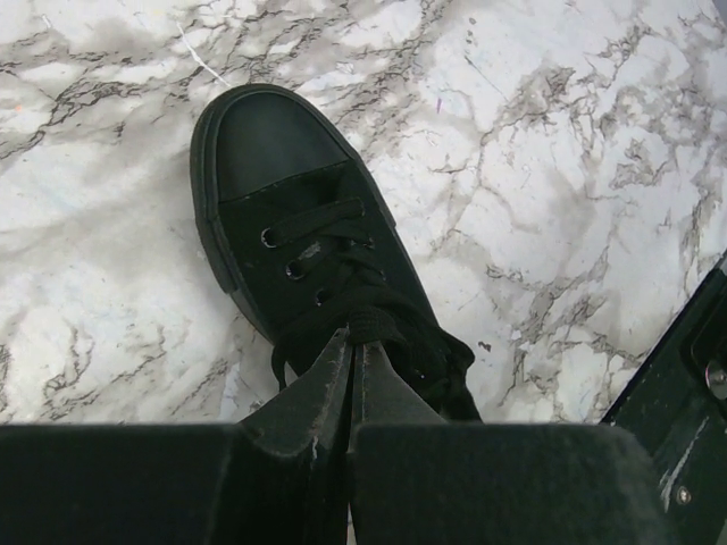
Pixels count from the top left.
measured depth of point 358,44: 300 mm
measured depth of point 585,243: 348 mm
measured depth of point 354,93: 290 mm
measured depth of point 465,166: 314 mm
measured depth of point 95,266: 211 mm
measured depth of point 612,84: 409 mm
